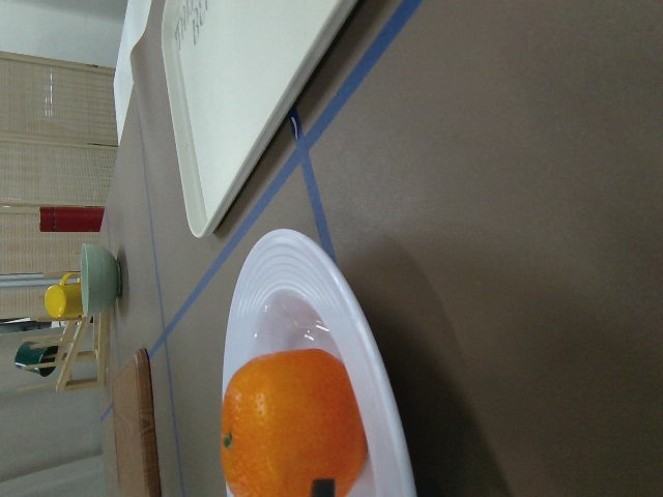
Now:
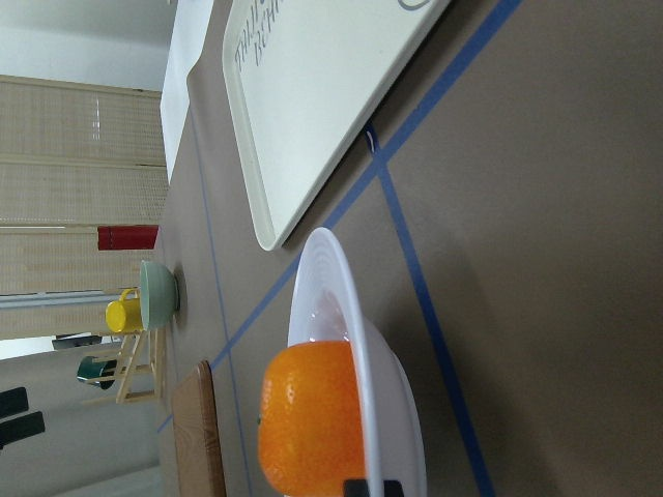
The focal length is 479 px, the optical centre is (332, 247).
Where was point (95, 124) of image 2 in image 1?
[48, 100]
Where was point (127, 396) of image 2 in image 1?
[68, 383]
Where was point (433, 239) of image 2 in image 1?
[347, 230]
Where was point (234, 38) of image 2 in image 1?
[174, 14]
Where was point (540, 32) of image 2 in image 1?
[446, 21]
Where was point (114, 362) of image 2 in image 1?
[55, 348]
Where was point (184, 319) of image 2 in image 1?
[126, 305]
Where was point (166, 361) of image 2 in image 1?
[109, 348]
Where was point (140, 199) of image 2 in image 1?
[91, 179]
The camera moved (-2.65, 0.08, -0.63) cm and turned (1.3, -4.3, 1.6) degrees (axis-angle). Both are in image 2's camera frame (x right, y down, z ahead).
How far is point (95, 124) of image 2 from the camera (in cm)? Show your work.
Same point in image 1: (48, 100)
Lens distortion: small
With the camera's turn undone = (48, 100) rotated by (-1.3, 4.3, -1.6) degrees = (93, 125)
Disparity in x = 93 - 95 = -2 px, too small to triangulate
Estimated depth ~ 217.7 cm
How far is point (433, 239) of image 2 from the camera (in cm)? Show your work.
Same point in image 1: (347, 230)
Lens distortion: small
With the camera's turn undone = (347, 230) rotated by (-1.3, 4.3, -1.6) degrees = (383, 240)
Disparity in x = 383 - 433 = -50 px
Pixels from centre = 383 - 332 = 51 px
Depth = (focal length * move right - pixels from centre * move ahead) / disparity = (479 * (-2.65) - 51 * (-0.63)) / (-50) = (-1269.35 - (-32.13)) / (-50) = -1237.22 / (-50) = 24.7 cm
